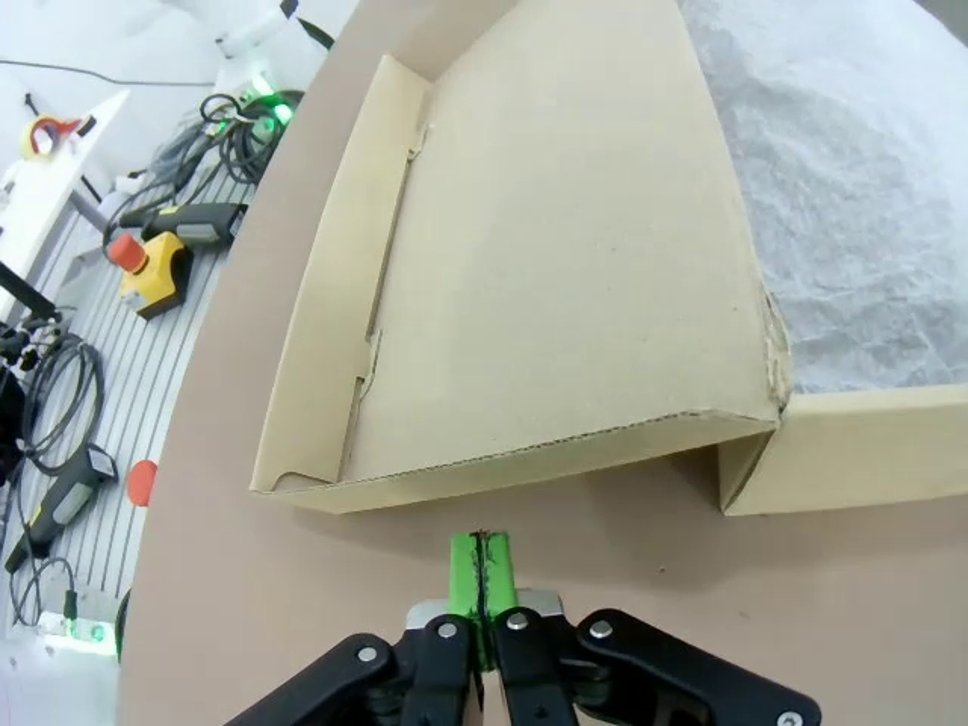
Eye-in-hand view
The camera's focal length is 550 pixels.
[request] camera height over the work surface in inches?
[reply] 9.1
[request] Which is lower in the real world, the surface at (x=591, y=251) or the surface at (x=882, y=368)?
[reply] surface at (x=882, y=368)
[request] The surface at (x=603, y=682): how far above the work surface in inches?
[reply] 4.6
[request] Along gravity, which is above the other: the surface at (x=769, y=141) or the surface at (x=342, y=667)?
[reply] surface at (x=342, y=667)
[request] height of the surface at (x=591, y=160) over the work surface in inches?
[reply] 3.7
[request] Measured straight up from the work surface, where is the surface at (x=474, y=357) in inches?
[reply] 2.3
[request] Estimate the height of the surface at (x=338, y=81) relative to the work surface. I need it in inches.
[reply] 0.0
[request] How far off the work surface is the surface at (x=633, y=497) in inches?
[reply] 0.0
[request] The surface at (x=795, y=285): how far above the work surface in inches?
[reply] 2.6
